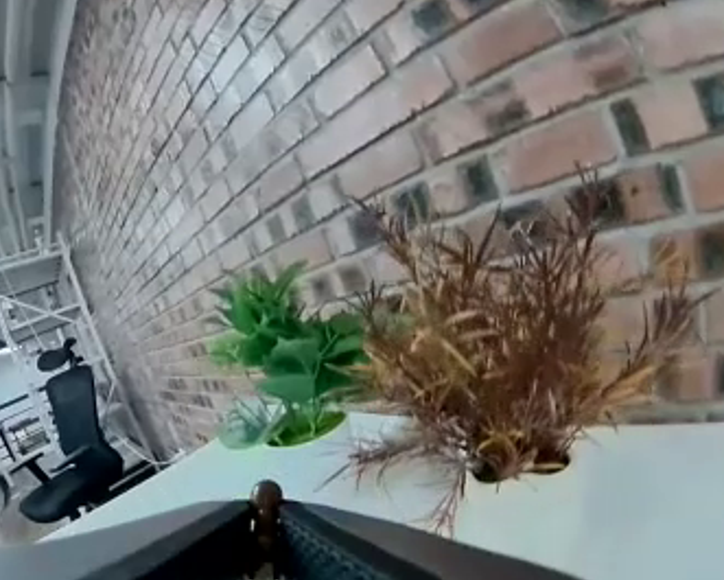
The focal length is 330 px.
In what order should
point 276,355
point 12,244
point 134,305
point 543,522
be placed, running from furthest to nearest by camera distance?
1. point 12,244
2. point 134,305
3. point 276,355
4. point 543,522

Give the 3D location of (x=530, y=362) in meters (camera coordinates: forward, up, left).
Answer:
(0.164, -0.034, -0.086)

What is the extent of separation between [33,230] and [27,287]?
3.478 ft

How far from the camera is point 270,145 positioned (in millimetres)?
505

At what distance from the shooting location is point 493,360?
0.570 ft

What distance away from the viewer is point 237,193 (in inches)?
22.96

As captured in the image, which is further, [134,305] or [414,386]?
[134,305]

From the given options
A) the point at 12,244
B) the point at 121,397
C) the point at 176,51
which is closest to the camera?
the point at 176,51

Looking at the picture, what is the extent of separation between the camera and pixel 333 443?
0.32 m

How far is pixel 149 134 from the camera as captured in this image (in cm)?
70.7

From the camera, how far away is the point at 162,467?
1.82m

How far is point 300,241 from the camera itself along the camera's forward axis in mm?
529

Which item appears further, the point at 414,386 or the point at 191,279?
the point at 191,279

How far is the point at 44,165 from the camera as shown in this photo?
5.440 ft

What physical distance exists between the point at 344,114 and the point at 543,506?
0.46 m

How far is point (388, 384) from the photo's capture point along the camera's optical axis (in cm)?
22.6

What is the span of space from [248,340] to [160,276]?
2.575 feet

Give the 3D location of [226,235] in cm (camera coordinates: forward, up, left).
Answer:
(63.6, 11.8, 26.9)

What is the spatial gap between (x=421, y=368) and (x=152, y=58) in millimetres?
893

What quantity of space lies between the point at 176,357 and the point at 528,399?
44.19 inches

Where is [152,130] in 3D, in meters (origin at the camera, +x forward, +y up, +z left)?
(0.694, 0.425, 0.495)

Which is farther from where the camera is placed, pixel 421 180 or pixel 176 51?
pixel 176 51

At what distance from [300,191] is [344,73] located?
17.7 centimetres
